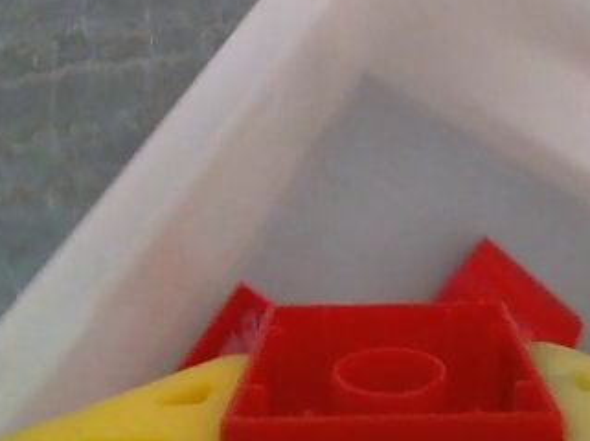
Prompt: Moving the red lego at pixel column 392, row 430 toward the white three-compartment tray at pixel column 445, row 79: up or down, as seen in the picture?
Response: up

Prompt: Lateral alignment with the white three-compartment tray at pixel column 445, row 79: which direction should the gripper move?
Response: right

Prompt: Looking at this image, if the gripper moves 0.2m forward, will the fingertips stop short of the white three-compartment tray at pixel column 445, row 79? True or false?
Response: False.

